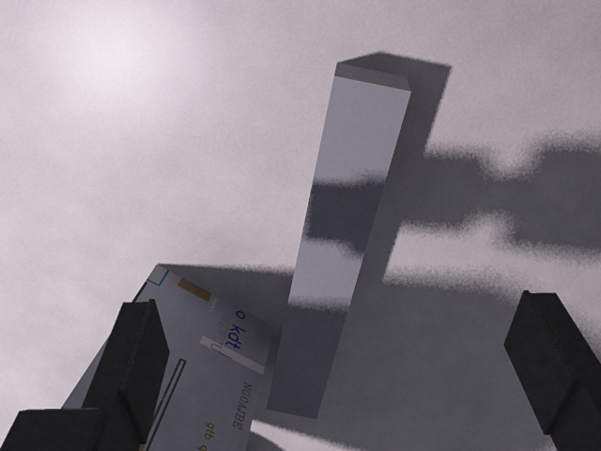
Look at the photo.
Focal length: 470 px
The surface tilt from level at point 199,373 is 90 deg.
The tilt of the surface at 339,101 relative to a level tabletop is 0 deg.
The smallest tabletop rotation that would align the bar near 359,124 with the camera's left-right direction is 80 deg.
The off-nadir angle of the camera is 30 deg.
